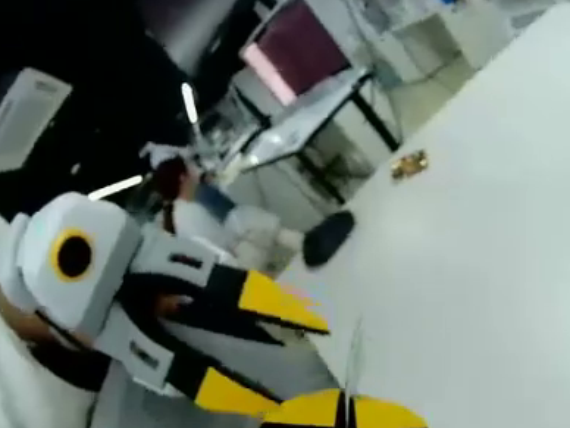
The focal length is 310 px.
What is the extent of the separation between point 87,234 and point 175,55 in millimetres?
871

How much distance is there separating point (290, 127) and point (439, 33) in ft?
10.19

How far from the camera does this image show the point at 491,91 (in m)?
0.43

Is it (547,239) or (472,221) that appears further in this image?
(472,221)

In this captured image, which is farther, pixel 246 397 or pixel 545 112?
pixel 545 112

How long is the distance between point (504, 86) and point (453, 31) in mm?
2433

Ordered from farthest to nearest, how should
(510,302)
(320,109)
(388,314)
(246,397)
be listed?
(320,109) → (388,314) → (510,302) → (246,397)

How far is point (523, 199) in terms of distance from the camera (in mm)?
236

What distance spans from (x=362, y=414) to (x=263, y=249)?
4.572 ft

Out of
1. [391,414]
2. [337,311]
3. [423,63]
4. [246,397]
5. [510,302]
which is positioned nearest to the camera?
[391,414]

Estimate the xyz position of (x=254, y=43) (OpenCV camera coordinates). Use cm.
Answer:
(-9.8, -44.9, 73.5)

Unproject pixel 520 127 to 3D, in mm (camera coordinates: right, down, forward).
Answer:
(300, -127, 312)

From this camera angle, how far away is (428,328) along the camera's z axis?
0.23 meters

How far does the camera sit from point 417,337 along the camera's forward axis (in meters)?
0.23

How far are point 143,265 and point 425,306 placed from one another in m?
0.23

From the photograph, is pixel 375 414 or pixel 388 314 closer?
pixel 375 414

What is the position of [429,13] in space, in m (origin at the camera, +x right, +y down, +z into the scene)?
(1.226, -1.956, 2.274)

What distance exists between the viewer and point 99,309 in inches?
6.01

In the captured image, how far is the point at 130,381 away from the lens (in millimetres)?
195

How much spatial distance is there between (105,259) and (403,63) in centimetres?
365.6

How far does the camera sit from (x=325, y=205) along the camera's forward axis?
6.035 feet

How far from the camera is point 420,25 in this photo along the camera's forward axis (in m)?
2.64

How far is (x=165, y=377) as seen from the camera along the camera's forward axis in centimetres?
13.7
